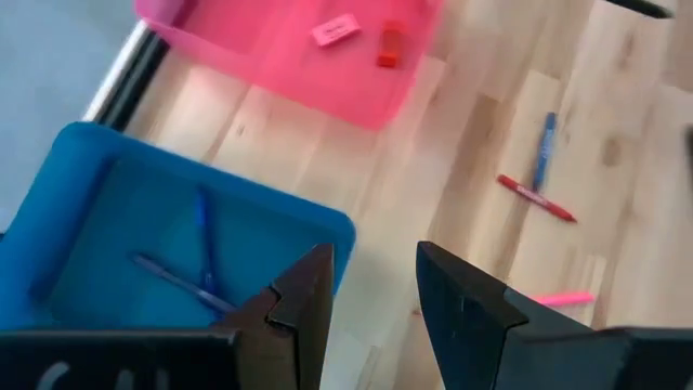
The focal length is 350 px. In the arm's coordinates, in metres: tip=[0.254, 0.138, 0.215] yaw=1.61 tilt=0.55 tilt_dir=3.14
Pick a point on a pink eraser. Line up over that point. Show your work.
Pink eraser: pixel (340, 27)
Spot straight below the gripper: (355, 267)
Error right in the image ≈ -0.013 m
Error up in the image ≈ 0.252 m
Image right, in the arm's axes = (cos(yaw), sin(yaw)) = (cos(1.61), sin(1.61)) = (-0.039, 0.999)
Image up, in the arm's axes = (-sin(yaw), cos(yaw)) = (-0.999, -0.039)
Move = error right × image right + error up × image up = -0.013 × (-0.039, 0.999) + 0.252 × (-0.999, -0.039) = (-0.251, -0.023) m
New position = tip + move = (0.254, 0.138) + (-0.251, -0.023) = (0.003, 0.115) m
Distance to move = √((-0.251)² + (-0.023)²) = 0.252 m
Already lined up (within 0.02 m)? 0.252 ≥ 0.02, so no
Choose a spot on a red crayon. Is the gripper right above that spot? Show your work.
Red crayon: pixel (554, 209)
Spot straight below the gripper: (355, 267)
Error right in the image ≈ 0.201 m
Error up in the image ≈ 0.054 m
Image right, in the arm's axes = (cos(yaw), sin(yaw)) = (cos(1.61), sin(1.61)) = (-0.039, 0.999)
Image up, in the arm's axes = (-sin(yaw), cos(yaw)) = (-0.999, -0.039)
Move = error right × image right + error up × image up = 0.201 × (-0.039, 0.999) + 0.054 × (-0.999, -0.039) = (-0.062, 0.199) m
New position = tip + move = (0.254, 0.138) + (-0.062, 0.199) = (0.192, 0.337) m
Distance to move = √((-0.062)² + 0.199²) = 0.208 m
Lined up (within 0.02 m)? 0.208 ≥ 0.02, so no
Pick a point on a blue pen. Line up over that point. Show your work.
Blue pen: pixel (549, 126)
Spot straight below the gripper: (355, 267)
Error right in the image ≈ 0.206 m
Error up in the image ≈ 0.143 m
Image right, in the arm's axes = (cos(yaw), sin(yaw)) = (cos(1.61), sin(1.61)) = (-0.039, 0.999)
Image up, in the arm's axes = (-sin(yaw), cos(yaw)) = (-0.999, -0.039)
Move = error right × image right + error up × image up = 0.206 × (-0.039, 0.999) + 0.143 × (-0.999, -0.039) = (-0.151, 0.200) m
New position = tip + move = (0.254, 0.138) + (-0.151, 0.200) = (0.103, 0.338) m
Distance to move = √((-0.151)² + 0.200²) = 0.251 m
Already lined up (within 0.02 m)? 0.251 ≥ 0.02, so no
